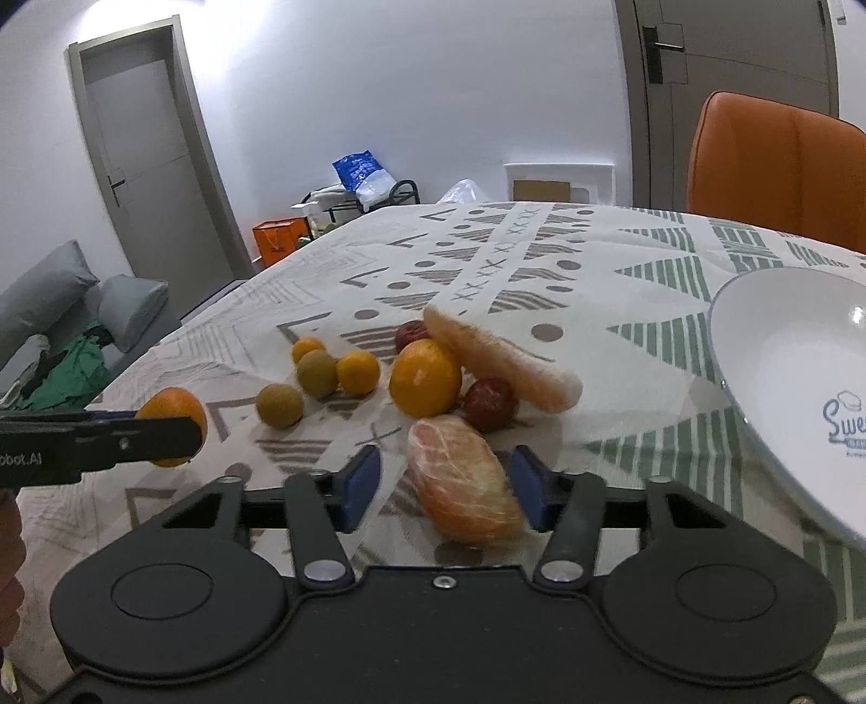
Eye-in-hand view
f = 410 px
need width of the dark red fruit at (491, 402)
(in meters) Return JSON.
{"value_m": 0.025}
Quick check: width of the small orange at (425, 377)? (in meters) Return JSON.
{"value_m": 0.033}
Between the small orange at (425, 377) and the white plate at (786, 331), how far is it? (in meters) Return JSON.
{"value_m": 0.211}
